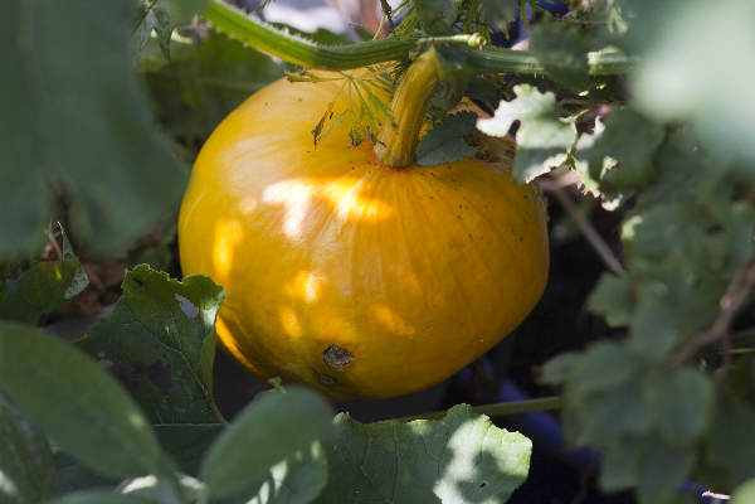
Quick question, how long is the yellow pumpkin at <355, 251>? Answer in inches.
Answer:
10.1 inches
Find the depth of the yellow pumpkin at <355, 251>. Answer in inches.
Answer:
32.9 inches
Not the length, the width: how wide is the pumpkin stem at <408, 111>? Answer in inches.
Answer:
0.9 inches
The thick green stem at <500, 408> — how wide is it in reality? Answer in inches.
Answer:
0.4 inches
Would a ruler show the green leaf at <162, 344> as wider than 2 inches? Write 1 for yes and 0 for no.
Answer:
1
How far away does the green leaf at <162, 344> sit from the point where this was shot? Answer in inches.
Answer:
33.4 inches
